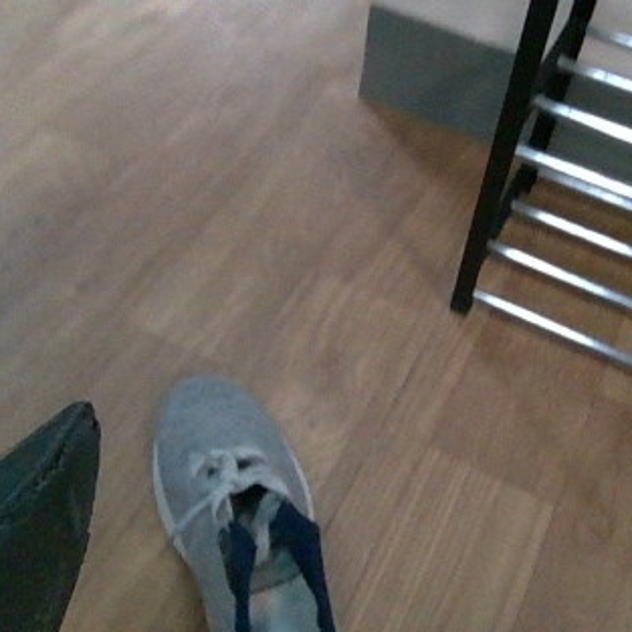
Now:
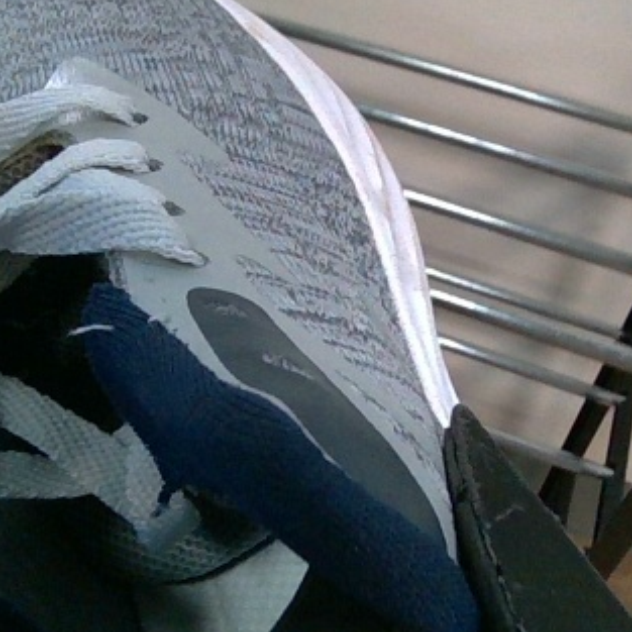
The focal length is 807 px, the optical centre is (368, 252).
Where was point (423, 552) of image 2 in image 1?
on the gripper
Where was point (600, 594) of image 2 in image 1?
on the gripper
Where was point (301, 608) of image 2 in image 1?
on the gripper
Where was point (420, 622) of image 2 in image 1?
on the gripper
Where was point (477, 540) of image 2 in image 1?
on the gripper
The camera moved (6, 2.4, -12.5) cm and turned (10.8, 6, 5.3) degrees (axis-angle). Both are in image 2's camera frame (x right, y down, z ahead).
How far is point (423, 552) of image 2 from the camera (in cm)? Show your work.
Match in image 1: it moves with the camera, so can't triangulate
Estimated depth ≈ 6.9 cm
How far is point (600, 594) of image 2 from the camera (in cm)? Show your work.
Match in image 1: it moves with the camera, so can't triangulate
Estimated depth ≈ 6.7 cm
